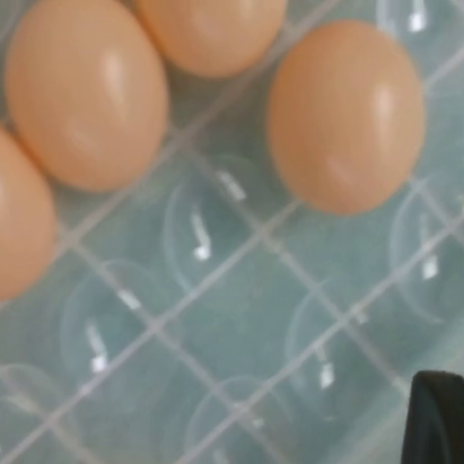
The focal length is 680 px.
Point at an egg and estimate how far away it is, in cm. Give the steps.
Pixel: (346, 110)
Opposite edges: (268, 117), (425, 117)
Apparent size = 425 − 268 = 157 px
True size ≈ 4.3 cm
Distance = focal length × true size / apparent size = 680 × 4.3 / 157 = 18.6 cm
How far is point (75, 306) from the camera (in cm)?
22.4
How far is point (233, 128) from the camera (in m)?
0.216
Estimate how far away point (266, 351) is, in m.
0.227
